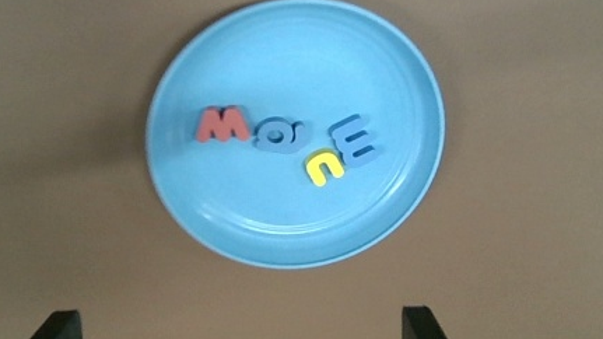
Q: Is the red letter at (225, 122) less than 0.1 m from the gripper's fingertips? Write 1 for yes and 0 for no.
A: 0
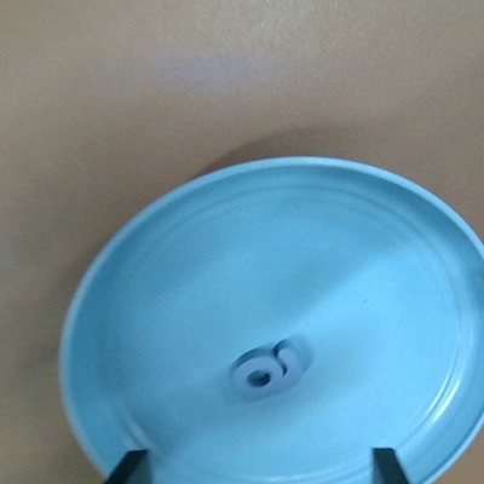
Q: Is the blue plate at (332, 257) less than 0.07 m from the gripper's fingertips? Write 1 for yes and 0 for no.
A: 0
